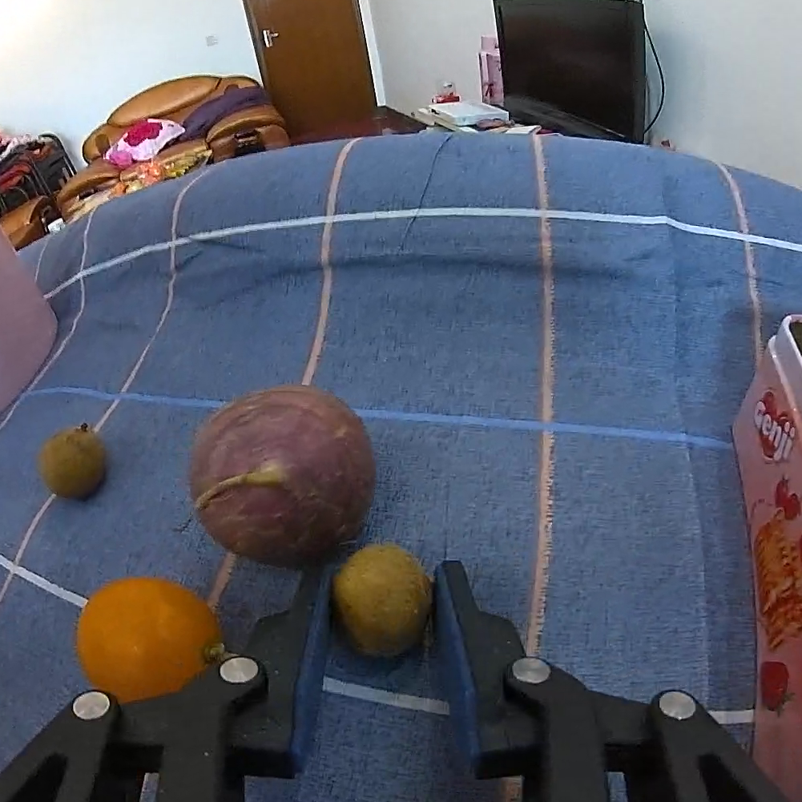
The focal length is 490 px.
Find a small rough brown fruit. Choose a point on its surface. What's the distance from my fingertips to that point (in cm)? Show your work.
Where the fingertips would meet: pixel (381, 584), depth ≈ 12.9 cm
Small rough brown fruit: pixel (380, 611), depth ≈ 10.7 cm
Ahead = object depth - fingertip depth = 10.7 - 12.9 = -2.2 cm
Right of the fingertips ≈ 0.0 cm
Down from the fingertips ≈ 0.0 cm
Straight-line distance = √(ahead² + right² + down²) = √((-2.2)² + 0.0² + 0.0²) = 2.2 cm
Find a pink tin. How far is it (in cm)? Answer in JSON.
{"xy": [790, 561], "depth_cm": 9.1}
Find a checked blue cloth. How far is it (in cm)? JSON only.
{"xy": [451, 312], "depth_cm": 18.4}
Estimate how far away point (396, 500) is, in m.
0.149
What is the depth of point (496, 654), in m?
0.082
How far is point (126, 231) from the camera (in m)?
0.240
